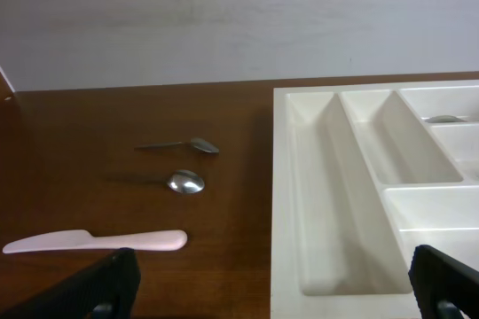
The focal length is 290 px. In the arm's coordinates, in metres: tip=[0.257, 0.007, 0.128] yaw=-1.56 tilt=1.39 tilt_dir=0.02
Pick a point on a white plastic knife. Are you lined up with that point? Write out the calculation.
White plastic knife: at (67, 239)
Going straight down, the gripper lands: below the picture
Error right in the picture ≈ -0.211 m
Error up in the picture ≈ 0.119 m
Picture right, in the arm's axes = (cos(yaw), sin(yaw)) = (cos(-1.56), sin(-1.56)) = (0.011, -1.000)
Picture up, in the arm's axes = (-sin(yaw), cos(yaw)) = (1.000, 0.011)
Move = error right * picture right + error up * picture up = -0.211 * (0.011, -1.000) + 0.119 * (1.000, 0.011) = (0.117, 0.212) m
Goal = tip + move = (0.257, 0.007) + (0.117, 0.212) = (0.374, 0.219) m
Distance to move = sqrt(0.117^2 + 0.212^2) = 0.242 m
Lined up (within 0.02 m)? 0.242 >= 0.02, so no
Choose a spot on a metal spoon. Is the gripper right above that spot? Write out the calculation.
Metal spoon: at (185, 182)
Going straight down, the gripper lands: below the picture
Error right in the picture ≈ -0.109 m
Error up in the picture ≈ 0.189 m
Picture right, in the arm's axes = (cos(yaw), sin(yaw)) = (cos(-1.56), sin(-1.56)) = (0.011, -1.000)
Picture up, in the arm's axes = (-sin(yaw), cos(yaw)) = (1.000, 0.011)
Move = error right * picture right + error up * picture up = -0.109 * (0.011, -1.000) + 0.189 * (1.000, 0.011) = (0.188, 0.111) m
Goal = tip + move = (0.257, 0.007) + (0.188, 0.111) = (0.445, 0.118) m
Distance to move = sqrt(0.188^2 + 0.111^2) = 0.218 m
Lined up (within 0.02 m)? 0.218 >= 0.02, so no
